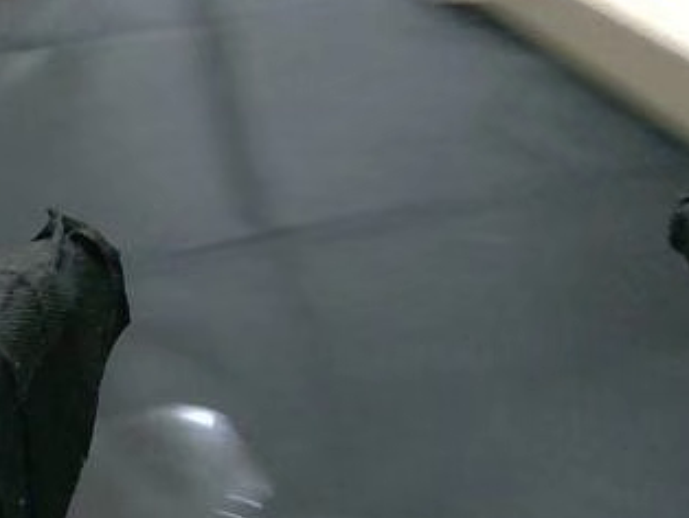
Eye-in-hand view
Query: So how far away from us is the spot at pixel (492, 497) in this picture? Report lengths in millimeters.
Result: Depth: 229 millimeters.
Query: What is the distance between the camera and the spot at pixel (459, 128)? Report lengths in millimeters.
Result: The spot at pixel (459, 128) sits about 365 millimeters away.
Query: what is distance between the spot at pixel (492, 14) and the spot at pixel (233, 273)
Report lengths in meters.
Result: They're about 0.219 meters apart.
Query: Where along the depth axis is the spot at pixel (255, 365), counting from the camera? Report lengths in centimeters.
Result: Roughly 27.1 centimeters.
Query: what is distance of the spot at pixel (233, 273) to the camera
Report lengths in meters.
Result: Depth: 0.305 meters.
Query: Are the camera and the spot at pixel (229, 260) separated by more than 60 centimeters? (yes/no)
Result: no
